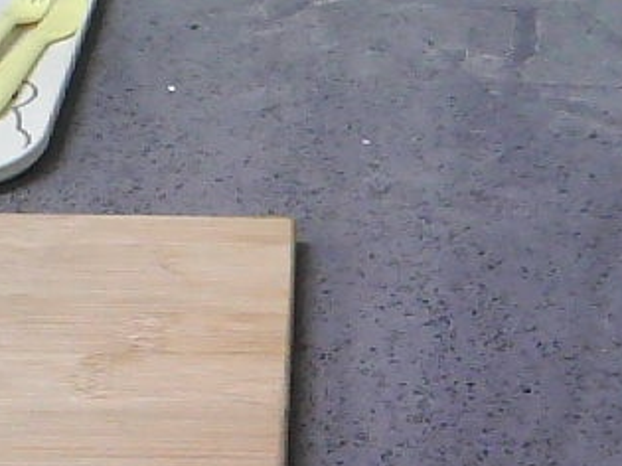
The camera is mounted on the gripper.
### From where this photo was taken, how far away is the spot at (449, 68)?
22.1 inches

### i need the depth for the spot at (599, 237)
16.9 inches

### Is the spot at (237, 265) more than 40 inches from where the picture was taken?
No

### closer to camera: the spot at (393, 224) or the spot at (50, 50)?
The spot at (393, 224)

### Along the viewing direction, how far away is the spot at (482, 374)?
14.2 inches

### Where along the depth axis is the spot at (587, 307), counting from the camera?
15.5 inches

